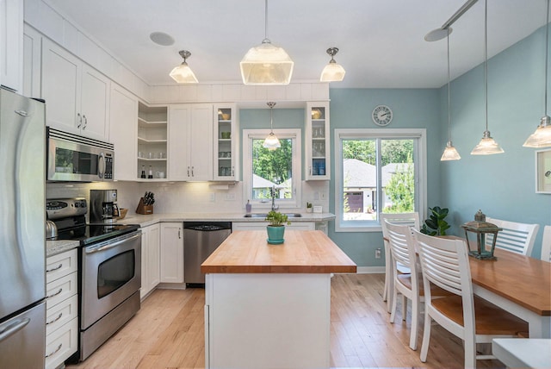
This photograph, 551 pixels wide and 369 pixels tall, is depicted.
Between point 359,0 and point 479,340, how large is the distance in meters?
2.53

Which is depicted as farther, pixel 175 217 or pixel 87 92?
pixel 175 217

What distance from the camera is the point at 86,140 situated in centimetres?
233

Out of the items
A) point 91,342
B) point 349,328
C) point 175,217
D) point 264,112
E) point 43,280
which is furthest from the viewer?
point 264,112

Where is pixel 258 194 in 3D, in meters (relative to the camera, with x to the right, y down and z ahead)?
(-0.27, 0.16, 3.95)

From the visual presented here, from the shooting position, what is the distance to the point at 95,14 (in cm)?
217

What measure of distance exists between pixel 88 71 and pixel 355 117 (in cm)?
339

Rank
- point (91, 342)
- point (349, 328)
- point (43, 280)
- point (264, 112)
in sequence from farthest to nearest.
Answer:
point (264, 112), point (349, 328), point (91, 342), point (43, 280)

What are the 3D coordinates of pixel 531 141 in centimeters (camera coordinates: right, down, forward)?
(165, -28, 161)

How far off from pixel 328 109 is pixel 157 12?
227 centimetres

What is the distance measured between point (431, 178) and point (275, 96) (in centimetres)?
273

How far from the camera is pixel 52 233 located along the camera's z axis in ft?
6.25

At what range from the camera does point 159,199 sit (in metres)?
3.84

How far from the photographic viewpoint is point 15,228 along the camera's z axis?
1257 millimetres

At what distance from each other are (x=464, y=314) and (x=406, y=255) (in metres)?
0.65

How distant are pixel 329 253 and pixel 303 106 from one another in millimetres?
2673

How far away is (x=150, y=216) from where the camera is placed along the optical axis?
3.37 metres

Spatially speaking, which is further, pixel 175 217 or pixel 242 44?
pixel 175 217

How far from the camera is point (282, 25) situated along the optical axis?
2.31 m

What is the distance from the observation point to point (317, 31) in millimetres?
2406

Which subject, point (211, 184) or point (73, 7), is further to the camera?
point (211, 184)

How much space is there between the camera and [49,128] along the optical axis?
1942mm

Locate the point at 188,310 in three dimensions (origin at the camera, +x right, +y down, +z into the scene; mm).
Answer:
(-945, 1364, 2701)
